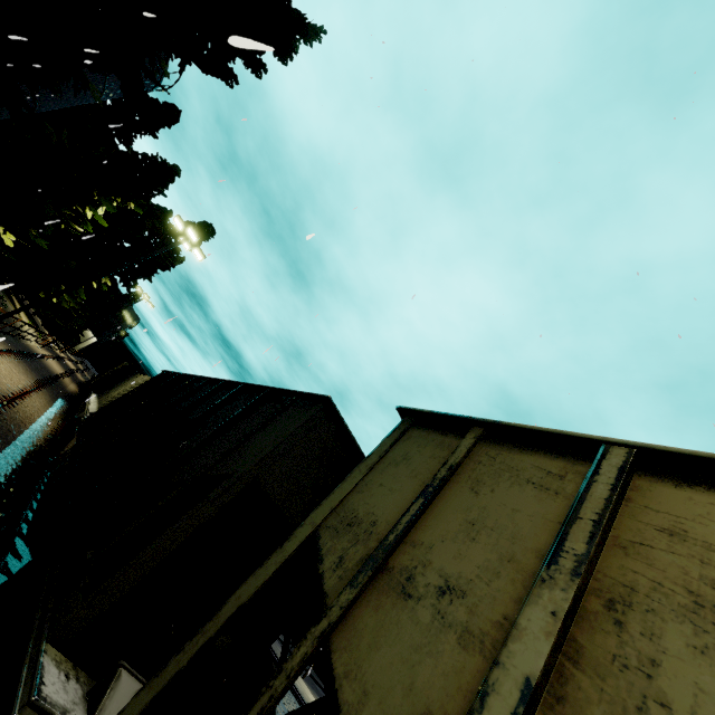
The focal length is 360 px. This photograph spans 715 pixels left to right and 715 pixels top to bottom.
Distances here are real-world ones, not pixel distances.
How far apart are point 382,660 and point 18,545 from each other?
27.7 feet

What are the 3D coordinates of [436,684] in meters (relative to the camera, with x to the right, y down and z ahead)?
(0.29, 1.19, 1.30)

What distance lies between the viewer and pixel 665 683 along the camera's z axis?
3.46 feet

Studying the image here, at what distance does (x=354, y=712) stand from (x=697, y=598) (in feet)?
4.16

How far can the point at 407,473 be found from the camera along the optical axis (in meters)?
2.37

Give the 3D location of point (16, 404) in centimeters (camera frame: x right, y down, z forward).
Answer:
(-1216, 169, 1273)

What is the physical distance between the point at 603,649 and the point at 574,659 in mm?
99

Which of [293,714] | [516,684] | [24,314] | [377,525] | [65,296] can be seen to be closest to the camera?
[516,684]

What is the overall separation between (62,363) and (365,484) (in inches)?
1973

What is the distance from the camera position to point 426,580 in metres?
1.67

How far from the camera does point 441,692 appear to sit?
128 centimetres

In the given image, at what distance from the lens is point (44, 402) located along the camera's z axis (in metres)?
17.4

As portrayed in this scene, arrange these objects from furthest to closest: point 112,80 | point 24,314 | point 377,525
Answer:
point 24,314 > point 112,80 > point 377,525

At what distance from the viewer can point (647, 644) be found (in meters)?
1.14

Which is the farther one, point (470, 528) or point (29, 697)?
point (29, 697)

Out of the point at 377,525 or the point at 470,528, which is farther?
the point at 377,525

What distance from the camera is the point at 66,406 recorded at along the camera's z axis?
73.0 feet

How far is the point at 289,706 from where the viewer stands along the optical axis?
18547 millimetres

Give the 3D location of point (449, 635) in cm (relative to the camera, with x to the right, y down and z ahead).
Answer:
(37, 111, 142)

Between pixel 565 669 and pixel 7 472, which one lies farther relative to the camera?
pixel 7 472

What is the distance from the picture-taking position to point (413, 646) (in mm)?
1448

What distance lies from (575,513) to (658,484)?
395mm

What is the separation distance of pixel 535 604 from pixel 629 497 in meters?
0.67
